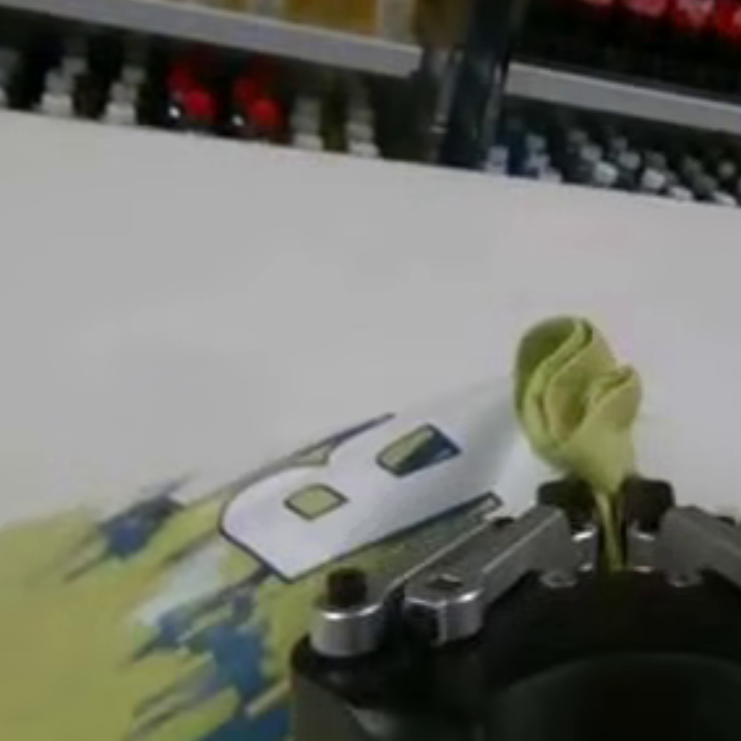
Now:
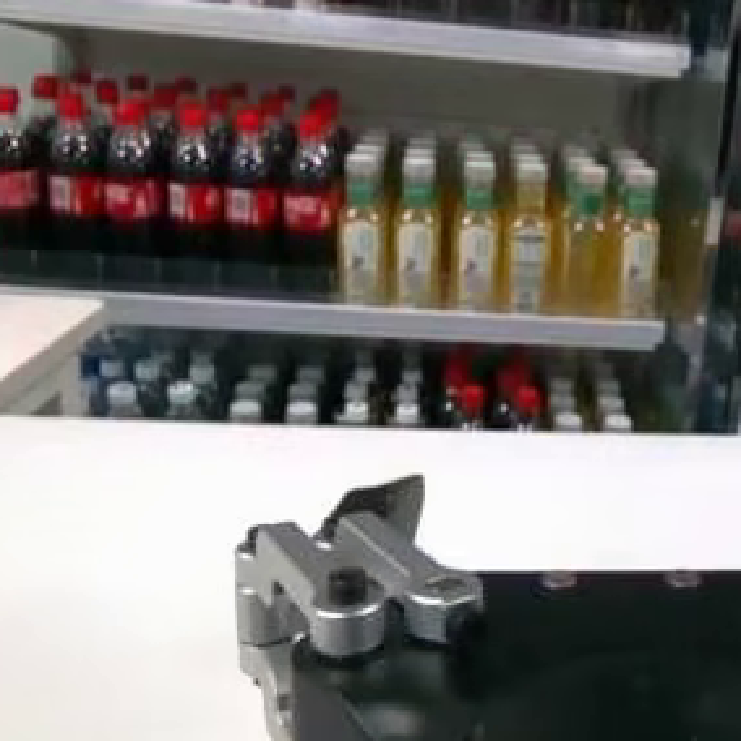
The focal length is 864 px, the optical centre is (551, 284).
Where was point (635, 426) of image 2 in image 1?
[382, 154]
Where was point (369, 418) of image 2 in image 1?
[71, 112]
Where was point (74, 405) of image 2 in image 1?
out of view
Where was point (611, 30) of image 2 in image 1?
out of view
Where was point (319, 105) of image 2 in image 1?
out of view
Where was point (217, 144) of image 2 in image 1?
out of view
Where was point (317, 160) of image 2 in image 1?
out of view
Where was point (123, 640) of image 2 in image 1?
out of view
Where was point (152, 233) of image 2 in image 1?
out of view
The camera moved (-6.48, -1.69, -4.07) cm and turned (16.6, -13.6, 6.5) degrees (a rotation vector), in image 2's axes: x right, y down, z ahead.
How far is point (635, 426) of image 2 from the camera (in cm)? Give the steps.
Same point in image 1: (382, 154)
Lens distortion: small
Corrected for the turn = (382, 154) rotated by (-16.6, 13.6, -6.5) degrees = (591, 415)
Shift in x = 591 - 635 = -44 px
Pixels from centre = 591 - 551 = 40 px
Depth = (focal length * move right - pixels from centre * move ahead) / shift = (864 * (-6.48) - 40 * (-4.07)) / (-44) = (-5598.72 - (-162.8)) / (-44) = -5435.92 / (-44) = 123.5 cm
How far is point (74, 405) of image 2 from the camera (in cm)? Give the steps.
Same point in image 1: out of view, so can't triangulate
Estimated depth ~ 84.8 cm
